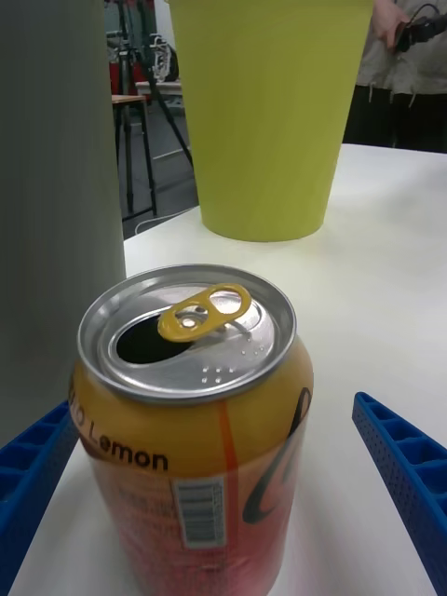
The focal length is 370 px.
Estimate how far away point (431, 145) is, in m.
1.16
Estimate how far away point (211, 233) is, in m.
0.45
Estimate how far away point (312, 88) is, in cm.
32.4
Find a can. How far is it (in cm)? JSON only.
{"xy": [191, 424], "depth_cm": 7.6}
